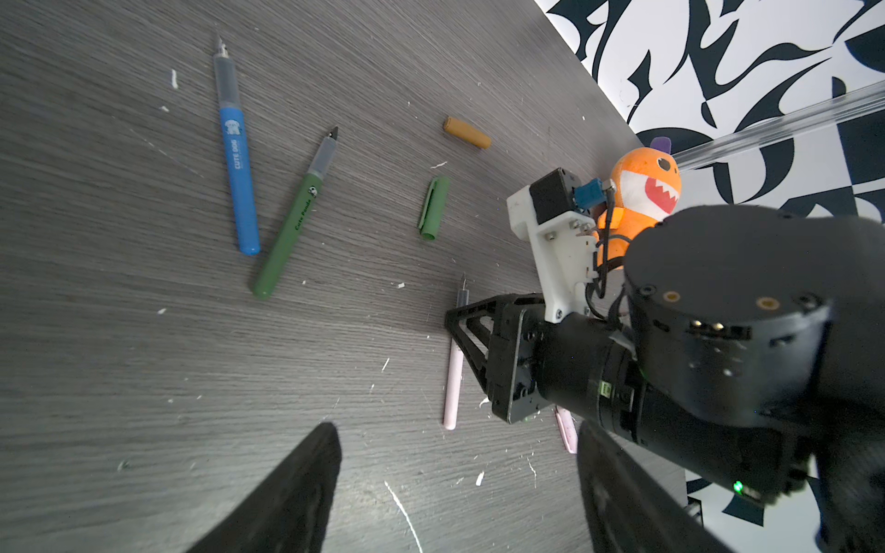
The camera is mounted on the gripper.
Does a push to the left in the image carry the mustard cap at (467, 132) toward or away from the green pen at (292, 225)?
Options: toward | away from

toward

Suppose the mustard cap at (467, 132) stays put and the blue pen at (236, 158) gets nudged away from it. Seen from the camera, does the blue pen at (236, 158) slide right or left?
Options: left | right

left

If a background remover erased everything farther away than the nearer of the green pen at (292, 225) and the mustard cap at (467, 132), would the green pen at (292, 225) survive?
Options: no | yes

yes

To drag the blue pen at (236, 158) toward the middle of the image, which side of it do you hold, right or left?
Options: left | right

right

